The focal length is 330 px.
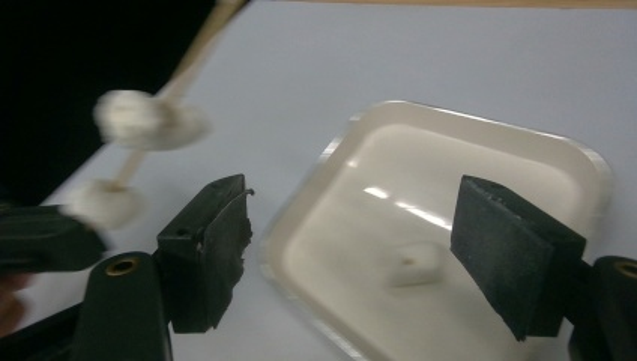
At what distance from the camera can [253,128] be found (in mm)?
319

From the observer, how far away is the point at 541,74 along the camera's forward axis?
0.220 meters

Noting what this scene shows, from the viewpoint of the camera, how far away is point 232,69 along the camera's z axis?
404 millimetres

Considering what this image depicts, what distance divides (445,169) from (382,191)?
42 millimetres

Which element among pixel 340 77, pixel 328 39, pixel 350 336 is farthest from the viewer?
pixel 328 39

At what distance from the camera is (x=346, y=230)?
0.212m

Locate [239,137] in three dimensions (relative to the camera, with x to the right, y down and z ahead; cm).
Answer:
(-7.6, -4.2, 31.9)

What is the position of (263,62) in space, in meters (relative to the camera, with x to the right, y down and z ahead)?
(-0.064, -0.138, 0.383)

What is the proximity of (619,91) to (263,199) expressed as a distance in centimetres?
24.2

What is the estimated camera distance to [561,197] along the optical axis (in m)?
0.170

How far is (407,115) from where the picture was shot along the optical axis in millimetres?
234

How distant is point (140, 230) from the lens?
30.1cm

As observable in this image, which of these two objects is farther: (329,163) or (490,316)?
(329,163)

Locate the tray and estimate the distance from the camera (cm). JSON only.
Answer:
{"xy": [466, 136], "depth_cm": 21.0}

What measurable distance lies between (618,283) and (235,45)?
0.460 metres

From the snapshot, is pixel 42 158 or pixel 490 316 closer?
pixel 490 316

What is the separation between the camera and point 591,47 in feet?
0.709

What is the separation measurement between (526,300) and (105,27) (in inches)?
38.75
